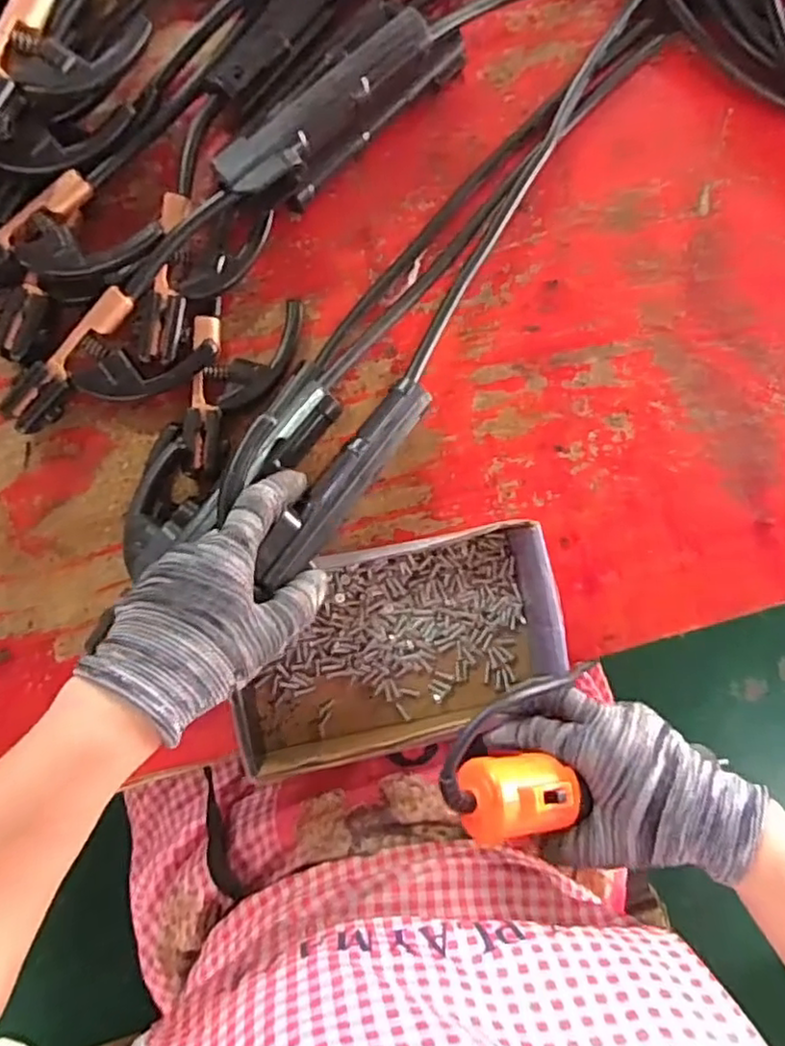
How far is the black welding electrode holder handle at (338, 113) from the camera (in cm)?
41.2
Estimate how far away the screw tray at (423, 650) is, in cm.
42.2
